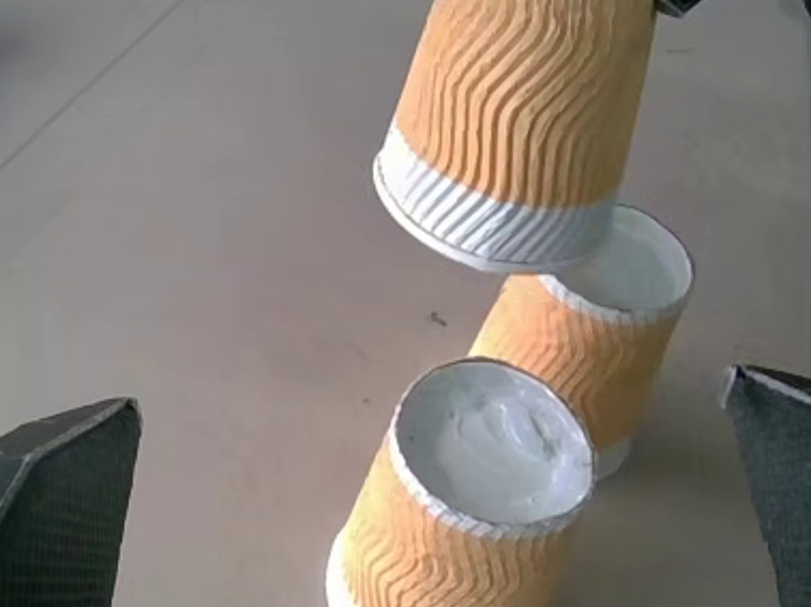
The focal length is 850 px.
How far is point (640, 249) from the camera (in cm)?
26.5
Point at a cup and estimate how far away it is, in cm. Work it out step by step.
Location: (449, 554)
Edges: (366, 485), (558, 575)
Apparent size = √((558 − 366)² + (575 − 485)²) = 212 px
Actual size ≈ 5.5 cm
Depth = focal length × actual size / apparent size = 850 × 5.5 / 212 = 22.1 cm
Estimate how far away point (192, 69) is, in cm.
44.8
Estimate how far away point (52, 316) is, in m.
0.335
